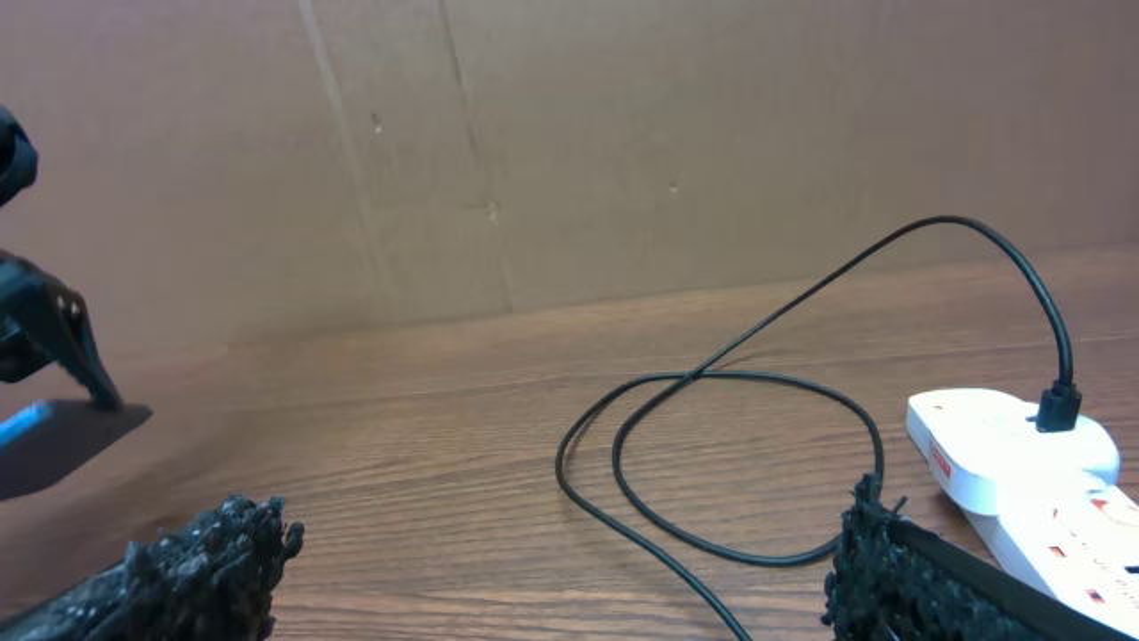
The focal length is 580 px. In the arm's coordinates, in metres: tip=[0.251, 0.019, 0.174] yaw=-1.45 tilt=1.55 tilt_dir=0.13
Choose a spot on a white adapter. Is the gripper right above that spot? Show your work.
White adapter: at (1029, 479)
Spot straight below the gripper: below the picture
Error right in the picture: about 0.191 m
Error up in the picture: about 0.137 m
Picture right, in the arm's axes = (cos(yaw), sin(yaw)) = (cos(-1.45), sin(-1.45)) = (0.121, -0.993)
Picture up, in the arm's axes = (-sin(yaw), cos(yaw)) = (0.993, 0.121)
Move = error right * picture right + error up * picture up = 0.191 * (0.121, -0.993) + 0.137 * (0.993, 0.121) = (0.159, -0.173) m
Goal = tip + move = (0.251, 0.019) + (0.159, -0.173) = (0.410, -0.154) m
Length of the move = sqrt(0.159^2 + (-0.173)^2) = 0.235 m
Lined up (within 0.02 m)? 0.235 >= 0.02, so no
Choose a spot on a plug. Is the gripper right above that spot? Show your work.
Plug: at (1061, 399)
Spot straight below the gripper: below the picture
Error right in the picture: about 0.211 m
Error up in the picture: about 0.154 m
Picture right, in the arm's axes = (cos(yaw), sin(yaw)) = (cos(-1.45), sin(-1.45)) = (0.121, -0.993)
Picture up, in the arm's axes = (-sin(yaw), cos(yaw)) = (0.993, 0.121)
Move = error right * picture right + error up * picture up = 0.211 * (0.121, -0.993) + 0.154 * (0.993, 0.121) = (0.178, -0.191) m
Goal = tip + move = (0.251, 0.019) + (0.178, -0.191) = (0.429, -0.172) m
Length of the move = sqrt(0.178^2 + (-0.191)^2) = 0.261 m
Lined up (within 0.02 m)? 0.261 >= 0.02, so no
